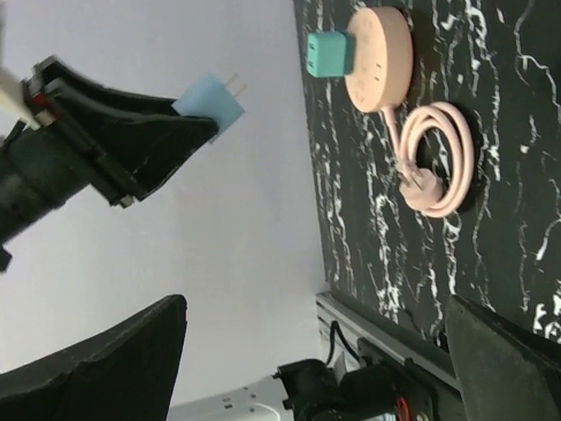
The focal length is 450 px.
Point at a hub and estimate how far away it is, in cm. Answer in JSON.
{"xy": [379, 39], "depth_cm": 42.0}
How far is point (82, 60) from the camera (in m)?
0.682
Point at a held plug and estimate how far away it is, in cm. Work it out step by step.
Position in the image: (210, 98)
Endpoints: (197, 83), (235, 121)
Apparent span = √((235 - 197)² + (121 - 83)²) = 54 px
Actual span ≈ 4.2 cm
Distance = focal length × actual span / apparent span = 450 × 4.2 / 54 = 35.0 cm
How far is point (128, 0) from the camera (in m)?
0.690
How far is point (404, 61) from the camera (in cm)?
42.1
